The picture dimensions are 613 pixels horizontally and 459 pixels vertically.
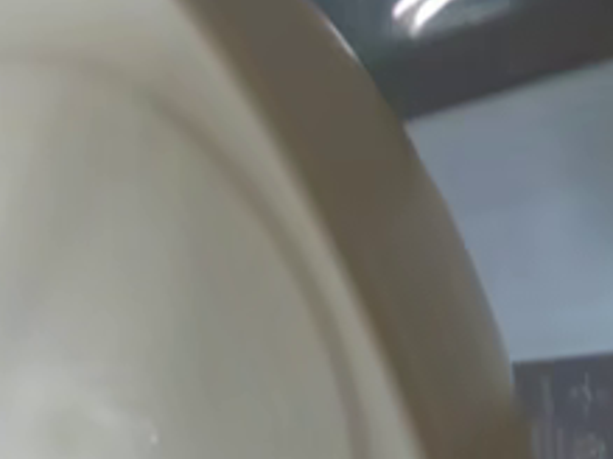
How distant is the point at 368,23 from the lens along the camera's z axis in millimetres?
281

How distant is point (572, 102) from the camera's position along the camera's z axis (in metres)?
0.225

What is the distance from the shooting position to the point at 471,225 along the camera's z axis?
248 mm

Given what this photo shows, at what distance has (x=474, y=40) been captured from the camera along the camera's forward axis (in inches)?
9.84

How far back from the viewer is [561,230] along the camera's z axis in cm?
22.5

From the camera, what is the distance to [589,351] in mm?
218

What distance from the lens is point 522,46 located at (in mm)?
237
